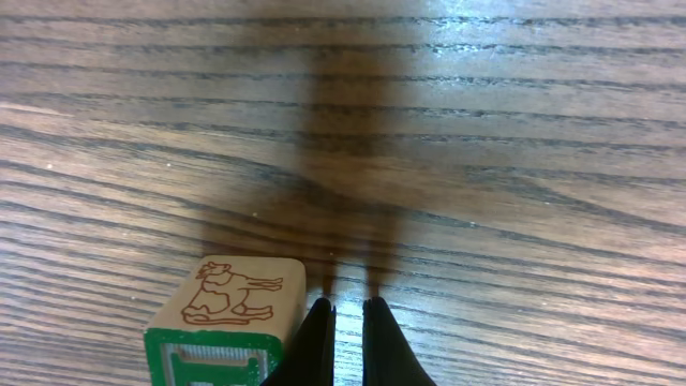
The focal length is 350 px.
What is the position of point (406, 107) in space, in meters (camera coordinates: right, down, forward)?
(0.015, -0.021, 0.084)

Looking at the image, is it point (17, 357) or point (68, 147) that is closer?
point (68, 147)

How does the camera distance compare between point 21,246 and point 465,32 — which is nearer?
point 465,32

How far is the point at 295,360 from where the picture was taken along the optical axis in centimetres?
6.2

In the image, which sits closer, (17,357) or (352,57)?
(352,57)

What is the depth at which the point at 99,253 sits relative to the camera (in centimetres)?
10.1

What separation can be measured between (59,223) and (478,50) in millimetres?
121

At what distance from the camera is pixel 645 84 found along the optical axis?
7.9cm

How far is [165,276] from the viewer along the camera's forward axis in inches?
4.01

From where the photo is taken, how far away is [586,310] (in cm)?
9.9

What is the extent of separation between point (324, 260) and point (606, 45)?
0.085 m

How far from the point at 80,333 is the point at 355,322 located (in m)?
0.088

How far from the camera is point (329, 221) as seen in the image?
0.094m

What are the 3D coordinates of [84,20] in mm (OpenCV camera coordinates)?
(-61, -41, 81)

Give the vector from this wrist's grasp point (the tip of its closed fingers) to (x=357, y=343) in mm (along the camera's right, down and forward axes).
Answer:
(5, 12, 11)

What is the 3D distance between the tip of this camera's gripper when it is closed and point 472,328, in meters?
0.040

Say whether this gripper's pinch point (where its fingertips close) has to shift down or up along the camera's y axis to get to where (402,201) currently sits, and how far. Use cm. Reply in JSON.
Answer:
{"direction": "up", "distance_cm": 3.2}

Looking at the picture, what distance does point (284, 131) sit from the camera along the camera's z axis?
3.42 inches

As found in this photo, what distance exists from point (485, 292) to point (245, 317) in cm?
6.5

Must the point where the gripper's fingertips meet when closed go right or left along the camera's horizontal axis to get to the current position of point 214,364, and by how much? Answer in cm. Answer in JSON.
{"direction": "left", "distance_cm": 2.7}

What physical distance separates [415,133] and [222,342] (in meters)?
0.064

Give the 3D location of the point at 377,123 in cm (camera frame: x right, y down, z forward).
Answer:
(0.8, -1.7, 8.5)

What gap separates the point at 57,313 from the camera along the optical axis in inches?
4.26

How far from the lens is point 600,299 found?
0.320 feet

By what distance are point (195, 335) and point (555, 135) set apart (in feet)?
0.309
